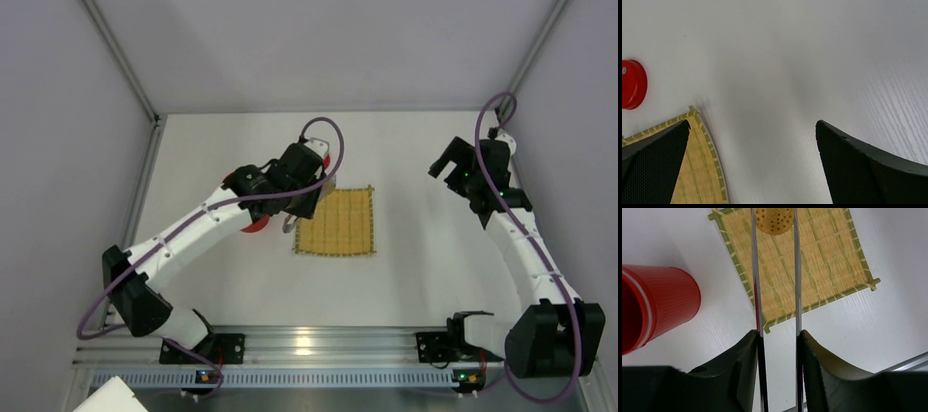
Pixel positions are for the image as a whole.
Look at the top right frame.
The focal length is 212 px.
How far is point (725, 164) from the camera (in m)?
0.360
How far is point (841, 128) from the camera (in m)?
0.290
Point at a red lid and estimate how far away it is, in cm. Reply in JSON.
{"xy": [626, 83], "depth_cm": 43.4}
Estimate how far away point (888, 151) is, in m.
0.267
